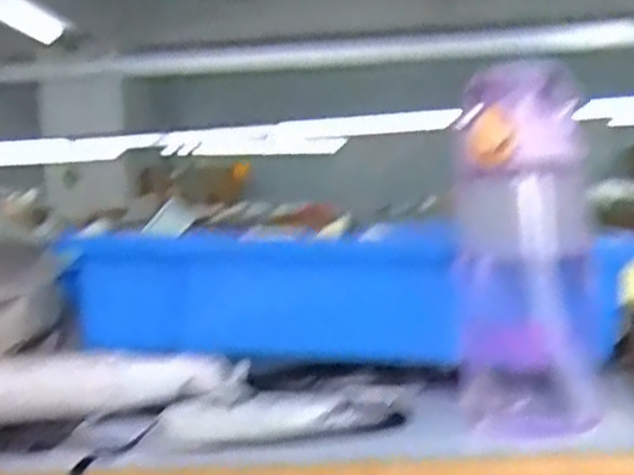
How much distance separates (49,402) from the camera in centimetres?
50.4

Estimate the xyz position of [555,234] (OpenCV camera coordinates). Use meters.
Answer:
(0.126, -0.002, 0.448)

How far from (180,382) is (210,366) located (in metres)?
0.023

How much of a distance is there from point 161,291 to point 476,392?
219 millimetres

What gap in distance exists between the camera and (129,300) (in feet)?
1.882

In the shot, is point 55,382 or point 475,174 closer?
point 475,174

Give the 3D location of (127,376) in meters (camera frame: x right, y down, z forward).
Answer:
(-0.119, 0.087, 0.523)

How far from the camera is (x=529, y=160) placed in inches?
17.46

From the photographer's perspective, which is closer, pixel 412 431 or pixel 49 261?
pixel 412 431

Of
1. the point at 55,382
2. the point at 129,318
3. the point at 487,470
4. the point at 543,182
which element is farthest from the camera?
the point at 129,318

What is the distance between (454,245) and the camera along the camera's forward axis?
480 millimetres

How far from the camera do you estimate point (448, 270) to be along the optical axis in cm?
48.7

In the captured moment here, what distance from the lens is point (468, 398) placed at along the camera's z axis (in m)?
0.481

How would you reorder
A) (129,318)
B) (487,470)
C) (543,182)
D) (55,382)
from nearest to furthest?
(487,470), (543,182), (55,382), (129,318)

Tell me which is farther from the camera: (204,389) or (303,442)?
(204,389)

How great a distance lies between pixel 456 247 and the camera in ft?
1.571

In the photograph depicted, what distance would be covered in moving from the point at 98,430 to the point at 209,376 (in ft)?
0.251

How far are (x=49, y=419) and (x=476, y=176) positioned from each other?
0.944 feet

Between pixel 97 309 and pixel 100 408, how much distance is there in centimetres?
8.9

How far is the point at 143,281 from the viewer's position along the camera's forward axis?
1.858ft

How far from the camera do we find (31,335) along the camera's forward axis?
57.0cm

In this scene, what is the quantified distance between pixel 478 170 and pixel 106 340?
0.948ft

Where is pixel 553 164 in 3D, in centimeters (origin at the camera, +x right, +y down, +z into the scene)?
(12.4, -3.9, 44.6)
